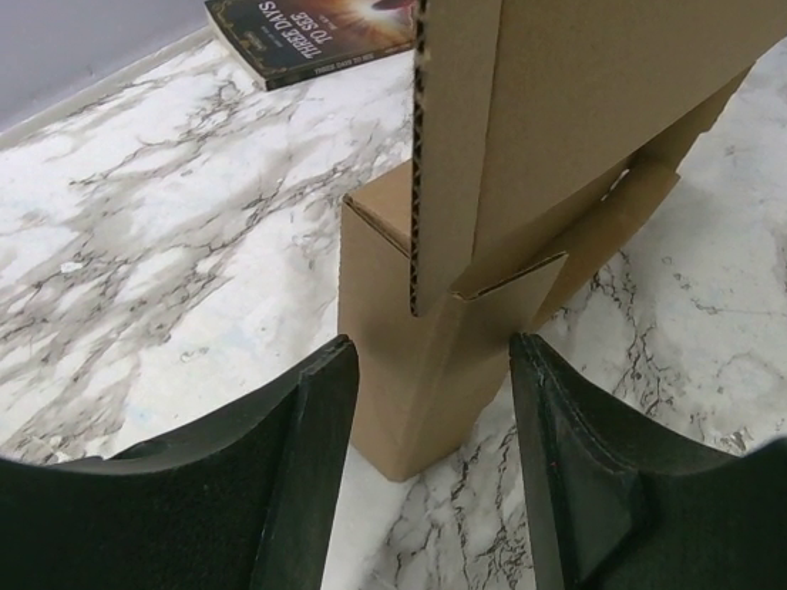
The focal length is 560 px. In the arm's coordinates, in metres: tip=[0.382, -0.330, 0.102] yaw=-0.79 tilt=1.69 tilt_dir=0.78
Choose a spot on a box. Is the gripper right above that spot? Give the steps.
Box: at (579, 53)
Spot straight below the gripper: (437, 387)
Gap right in the image ≈ 0.030 m
Gap up in the image ≈ 0.001 m
Image right, in the arm's axes = (cos(yaw), sin(yaw)) = (cos(-0.79), sin(-0.79)) = (0.704, -0.710)
Image up, in the arm's axes = (-sin(yaw), cos(yaw)) = (0.710, 0.704)
Move = gap right × image right + gap up × image up = 0.030 × (0.704, -0.710) + 0.001 × (0.710, 0.704) = (0.022, -0.021) m
Goal = tip + move = (0.382, -0.330) + (0.022, -0.021) = (0.404, -0.351) m
Distance to move = √(0.022² + (-0.021)²) = 0.030 m
Lined up (within 0.02 m)? 0.030 ≥ 0.02, so no
